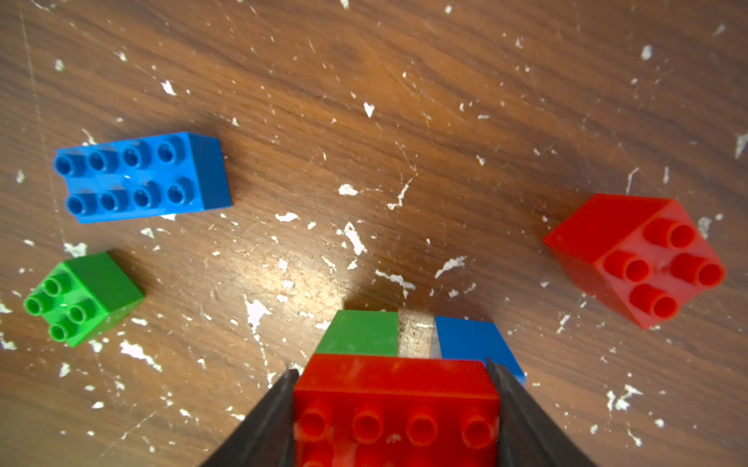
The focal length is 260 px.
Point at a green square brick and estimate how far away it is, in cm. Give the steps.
Pixel: (362, 333)
Endpoints: (326, 331), (397, 334)
Apparent size = √((397 − 326)² + (334 − 331)²) = 71 px
Physical size ≈ 3.1 cm
Depth = focal length × physical size / apparent size = 260 × 3.1 / 71 = 11.4 cm
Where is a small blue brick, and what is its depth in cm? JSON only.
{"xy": [157, 176], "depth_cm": 11.4}
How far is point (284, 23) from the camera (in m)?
0.12
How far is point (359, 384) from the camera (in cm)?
7.9
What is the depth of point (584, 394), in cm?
14.0
